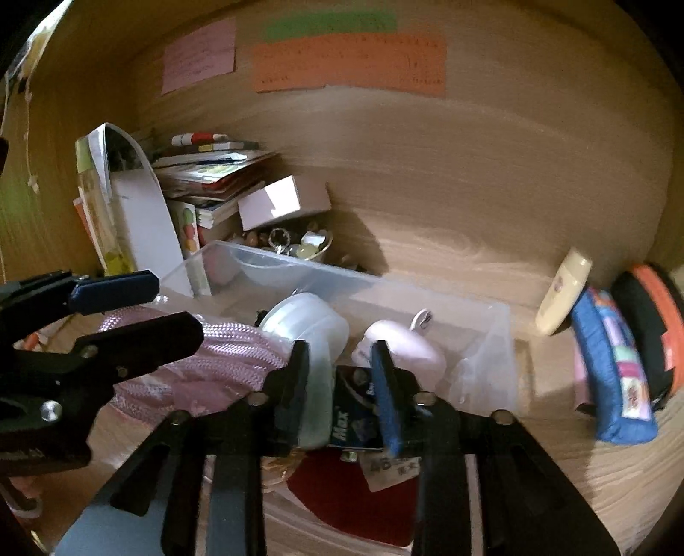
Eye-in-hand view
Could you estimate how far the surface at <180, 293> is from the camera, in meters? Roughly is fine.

0.20 meters

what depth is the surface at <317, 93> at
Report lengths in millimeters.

220 millimeters

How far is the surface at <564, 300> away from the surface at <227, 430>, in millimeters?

298 millimeters

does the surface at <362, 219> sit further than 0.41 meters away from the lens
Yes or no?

no

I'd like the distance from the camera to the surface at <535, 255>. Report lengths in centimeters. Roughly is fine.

23 centimeters

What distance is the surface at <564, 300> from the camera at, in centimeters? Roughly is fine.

20 centimeters

